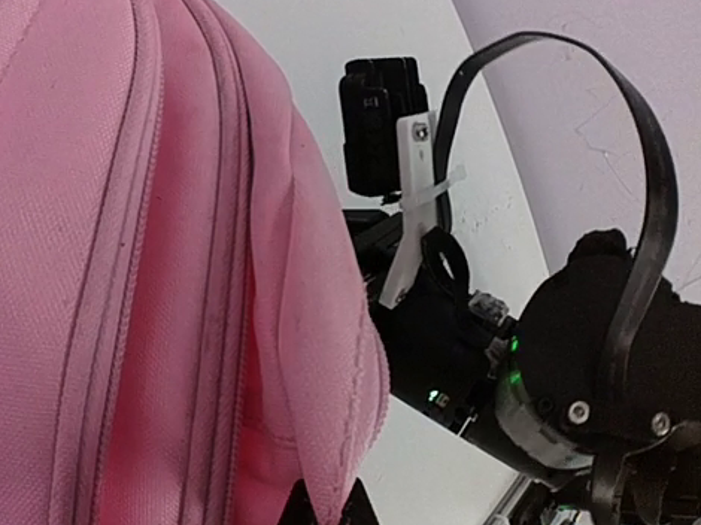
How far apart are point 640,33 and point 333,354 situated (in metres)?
0.58

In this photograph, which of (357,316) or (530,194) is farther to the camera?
(530,194)

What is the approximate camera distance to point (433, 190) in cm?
19.1

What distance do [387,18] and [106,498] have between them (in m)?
0.49

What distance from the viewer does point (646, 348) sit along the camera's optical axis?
14.2 centimetres

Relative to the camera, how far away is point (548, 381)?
0.15 meters

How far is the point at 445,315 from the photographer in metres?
0.20

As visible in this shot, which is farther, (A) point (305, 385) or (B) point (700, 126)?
(B) point (700, 126)

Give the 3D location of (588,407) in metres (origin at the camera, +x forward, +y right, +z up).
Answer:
(0.143, 0.074, -0.046)

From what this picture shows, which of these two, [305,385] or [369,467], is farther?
[369,467]

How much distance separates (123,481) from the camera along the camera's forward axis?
105 millimetres

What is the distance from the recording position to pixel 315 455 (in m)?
0.09

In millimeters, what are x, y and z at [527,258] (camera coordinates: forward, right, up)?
(600, 217, 3)

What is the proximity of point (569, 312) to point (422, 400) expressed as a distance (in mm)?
71

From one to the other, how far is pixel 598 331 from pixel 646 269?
2.7 centimetres

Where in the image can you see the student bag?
(63, 261)

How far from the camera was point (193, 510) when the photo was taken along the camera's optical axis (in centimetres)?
10.5

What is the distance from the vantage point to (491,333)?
0.20 meters
